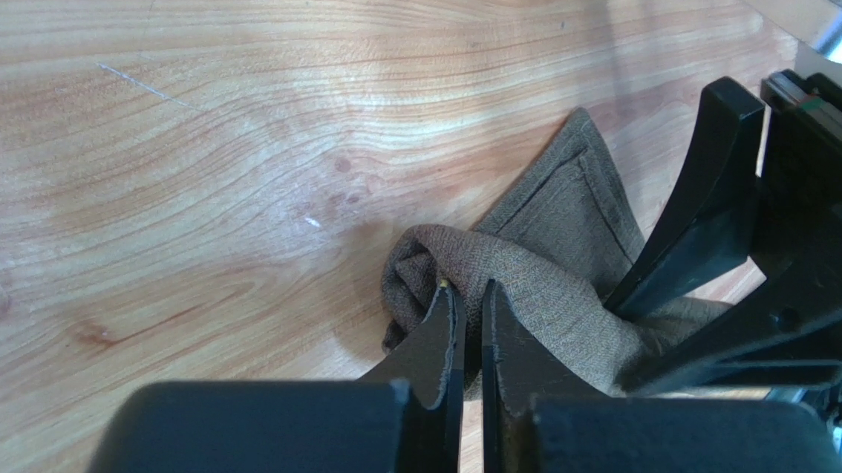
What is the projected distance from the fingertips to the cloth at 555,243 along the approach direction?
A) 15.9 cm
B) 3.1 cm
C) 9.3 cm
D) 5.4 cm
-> D) 5.4 cm
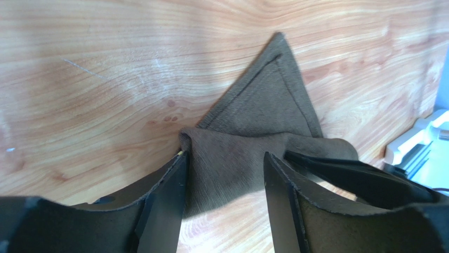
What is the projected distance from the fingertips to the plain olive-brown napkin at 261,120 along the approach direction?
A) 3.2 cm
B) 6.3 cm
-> B) 6.3 cm
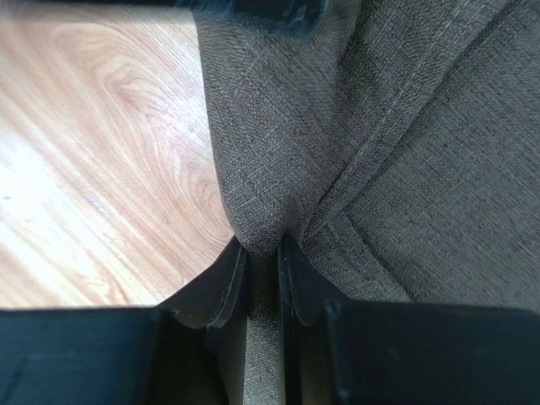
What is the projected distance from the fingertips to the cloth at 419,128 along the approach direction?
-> 2.0 cm
